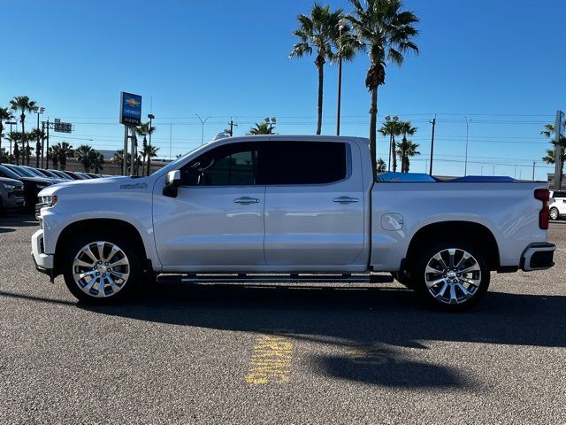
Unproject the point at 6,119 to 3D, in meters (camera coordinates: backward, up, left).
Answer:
(-66.44, 12.13, 35.94)

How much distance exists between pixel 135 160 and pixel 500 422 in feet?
258

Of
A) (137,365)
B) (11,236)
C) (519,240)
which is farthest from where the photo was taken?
(11,236)

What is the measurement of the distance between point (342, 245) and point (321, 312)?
0.82 m

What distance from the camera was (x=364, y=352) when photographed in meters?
4.51

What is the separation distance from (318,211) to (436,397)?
2599mm

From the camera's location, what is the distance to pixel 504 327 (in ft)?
17.7

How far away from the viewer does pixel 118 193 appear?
5.82m

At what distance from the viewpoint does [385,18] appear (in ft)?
86.9

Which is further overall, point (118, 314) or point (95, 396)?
point (118, 314)

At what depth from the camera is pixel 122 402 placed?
3480 millimetres

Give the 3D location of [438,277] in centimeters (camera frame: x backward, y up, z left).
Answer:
(-590, -75, -179)

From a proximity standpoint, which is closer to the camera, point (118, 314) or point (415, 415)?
point (415, 415)

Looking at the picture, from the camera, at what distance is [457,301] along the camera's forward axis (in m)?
5.89

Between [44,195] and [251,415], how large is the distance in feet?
13.2

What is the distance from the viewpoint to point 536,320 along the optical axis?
5688 millimetres

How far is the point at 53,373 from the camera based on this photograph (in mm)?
3947

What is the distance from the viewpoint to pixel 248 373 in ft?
13.2

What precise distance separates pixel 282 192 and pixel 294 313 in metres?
1.38

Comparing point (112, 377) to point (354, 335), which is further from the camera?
point (354, 335)

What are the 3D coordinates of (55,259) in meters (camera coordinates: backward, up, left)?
(-5.85, -0.54, 2.61)

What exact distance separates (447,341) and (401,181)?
1.95 metres

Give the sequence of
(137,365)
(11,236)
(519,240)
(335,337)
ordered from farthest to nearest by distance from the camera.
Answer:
(11,236), (519,240), (335,337), (137,365)
